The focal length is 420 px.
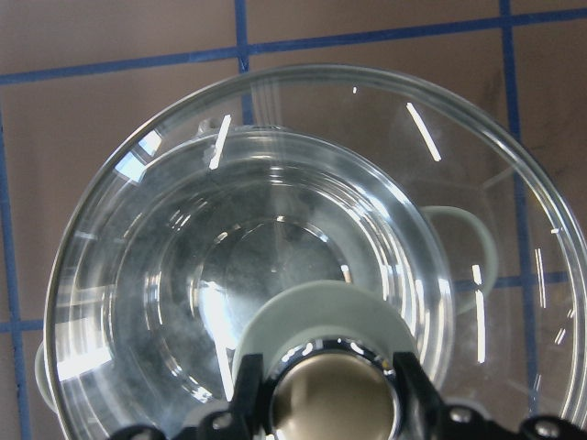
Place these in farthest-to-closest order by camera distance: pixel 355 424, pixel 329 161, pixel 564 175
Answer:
1. pixel 564 175
2. pixel 329 161
3. pixel 355 424

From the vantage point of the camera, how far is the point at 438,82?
390mm

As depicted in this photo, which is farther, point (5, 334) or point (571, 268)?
point (5, 334)

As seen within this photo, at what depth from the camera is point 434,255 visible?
265 millimetres

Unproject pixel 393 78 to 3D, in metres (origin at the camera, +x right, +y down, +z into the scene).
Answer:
(0.042, -0.063, 0.191)

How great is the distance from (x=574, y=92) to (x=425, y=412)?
1.257 ft

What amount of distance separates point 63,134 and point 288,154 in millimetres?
274

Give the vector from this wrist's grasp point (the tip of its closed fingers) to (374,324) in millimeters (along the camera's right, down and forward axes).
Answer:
(17, -21, -5)

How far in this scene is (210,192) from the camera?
24.7 centimetres

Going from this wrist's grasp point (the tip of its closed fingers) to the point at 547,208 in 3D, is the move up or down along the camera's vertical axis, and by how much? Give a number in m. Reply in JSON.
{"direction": "up", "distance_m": 0.064}

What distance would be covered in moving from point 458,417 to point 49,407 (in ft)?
1.396

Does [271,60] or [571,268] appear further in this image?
[271,60]

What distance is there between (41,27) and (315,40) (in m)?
0.262

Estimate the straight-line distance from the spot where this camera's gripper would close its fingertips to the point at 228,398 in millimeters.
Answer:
123

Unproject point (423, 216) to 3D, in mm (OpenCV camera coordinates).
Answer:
(77, 0, 263)

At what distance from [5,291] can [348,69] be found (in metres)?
0.398

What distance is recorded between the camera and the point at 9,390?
15.98 inches

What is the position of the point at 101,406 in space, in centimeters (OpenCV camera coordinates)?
(-9.6, 9.2, 20.5)

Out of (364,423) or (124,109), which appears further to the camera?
(124,109)

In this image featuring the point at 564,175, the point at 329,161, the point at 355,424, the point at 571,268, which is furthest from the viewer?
the point at 564,175

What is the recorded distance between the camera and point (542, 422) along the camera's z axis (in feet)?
0.341

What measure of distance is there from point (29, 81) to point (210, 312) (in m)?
0.308

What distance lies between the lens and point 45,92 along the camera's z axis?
40.3 cm

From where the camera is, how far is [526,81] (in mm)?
387

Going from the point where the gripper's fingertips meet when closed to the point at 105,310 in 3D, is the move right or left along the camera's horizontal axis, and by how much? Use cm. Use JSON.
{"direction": "left", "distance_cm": 11.0}

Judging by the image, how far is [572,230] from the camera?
190mm

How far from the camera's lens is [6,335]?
1.331 feet
